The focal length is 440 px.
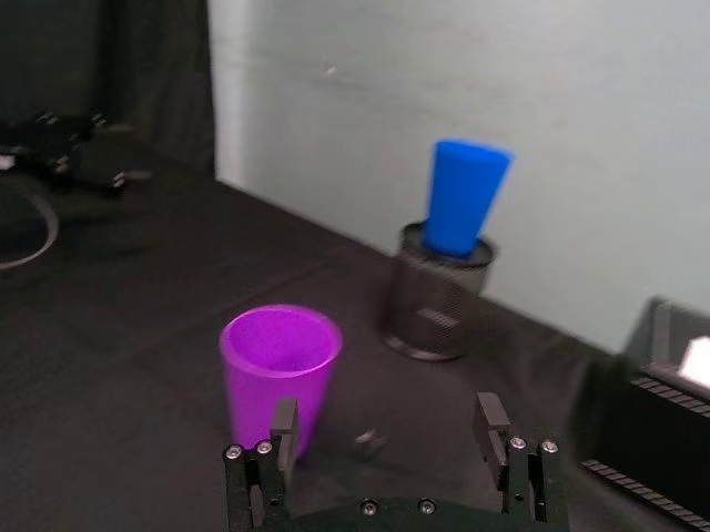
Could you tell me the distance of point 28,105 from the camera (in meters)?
0.726

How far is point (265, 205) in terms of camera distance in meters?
0.645

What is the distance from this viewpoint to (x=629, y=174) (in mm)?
639

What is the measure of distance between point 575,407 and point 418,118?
1.930ft

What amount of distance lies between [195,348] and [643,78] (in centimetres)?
66.7

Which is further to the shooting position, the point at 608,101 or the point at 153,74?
the point at 153,74

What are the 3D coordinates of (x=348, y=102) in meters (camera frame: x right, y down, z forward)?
(-0.010, -0.327, 0.866)

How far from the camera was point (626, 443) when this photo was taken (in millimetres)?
271

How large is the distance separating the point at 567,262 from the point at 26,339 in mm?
725

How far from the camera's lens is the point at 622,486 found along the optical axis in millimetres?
280

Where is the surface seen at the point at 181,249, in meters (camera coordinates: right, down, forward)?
(-0.193, -0.019, 0.488)

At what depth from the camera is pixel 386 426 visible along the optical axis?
30.6 centimetres

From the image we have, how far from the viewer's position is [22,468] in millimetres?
232

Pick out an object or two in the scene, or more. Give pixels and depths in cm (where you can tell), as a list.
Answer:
- purple cup (279,371)
- blue cup (462,197): 33.5 cm

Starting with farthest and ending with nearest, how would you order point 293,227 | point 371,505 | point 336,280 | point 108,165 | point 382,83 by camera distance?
1. point 382,83
2. point 108,165
3. point 293,227
4. point 336,280
5. point 371,505

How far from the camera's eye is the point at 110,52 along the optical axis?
2.590 feet

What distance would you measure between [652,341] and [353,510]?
262 mm

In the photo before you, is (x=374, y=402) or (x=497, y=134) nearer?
(x=374, y=402)
